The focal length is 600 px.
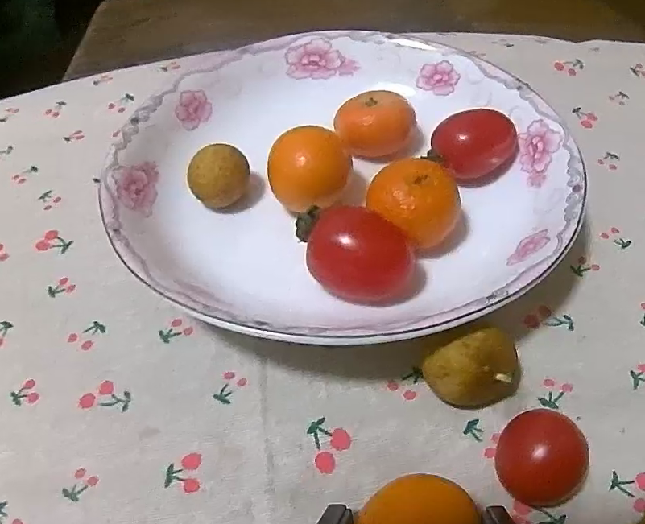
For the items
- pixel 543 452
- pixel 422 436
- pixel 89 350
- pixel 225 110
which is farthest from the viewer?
pixel 225 110

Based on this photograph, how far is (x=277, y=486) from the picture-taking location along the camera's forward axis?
17.6cm

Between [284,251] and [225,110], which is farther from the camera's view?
[225,110]

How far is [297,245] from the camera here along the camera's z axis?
9.17 inches

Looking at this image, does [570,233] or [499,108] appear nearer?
[570,233]

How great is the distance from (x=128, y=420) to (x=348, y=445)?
7.6 cm

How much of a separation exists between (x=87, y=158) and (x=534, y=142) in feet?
0.70

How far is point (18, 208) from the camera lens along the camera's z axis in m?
0.27

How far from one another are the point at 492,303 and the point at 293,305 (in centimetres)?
7.0

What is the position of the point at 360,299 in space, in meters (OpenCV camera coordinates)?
(0.013, 0.012, 0.203)

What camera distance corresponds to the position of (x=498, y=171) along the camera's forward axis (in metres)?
0.25

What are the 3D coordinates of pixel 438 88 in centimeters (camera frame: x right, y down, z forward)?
(5.3, -8.6, 28.4)

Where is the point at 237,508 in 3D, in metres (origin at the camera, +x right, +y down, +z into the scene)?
(-0.028, 0.074, 0.172)

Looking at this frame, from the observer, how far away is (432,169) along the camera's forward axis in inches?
8.56

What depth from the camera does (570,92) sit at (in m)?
0.31

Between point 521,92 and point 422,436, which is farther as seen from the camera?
point 521,92

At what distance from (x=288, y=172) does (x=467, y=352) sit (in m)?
0.10

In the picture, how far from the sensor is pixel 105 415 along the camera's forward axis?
19.4cm

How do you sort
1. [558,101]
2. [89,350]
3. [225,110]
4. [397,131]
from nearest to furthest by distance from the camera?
[89,350] < [397,131] < [225,110] < [558,101]

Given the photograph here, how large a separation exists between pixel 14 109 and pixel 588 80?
339mm

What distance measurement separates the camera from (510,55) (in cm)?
32.8

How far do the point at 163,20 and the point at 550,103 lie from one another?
28.4 cm

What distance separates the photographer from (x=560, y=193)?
0.22 metres
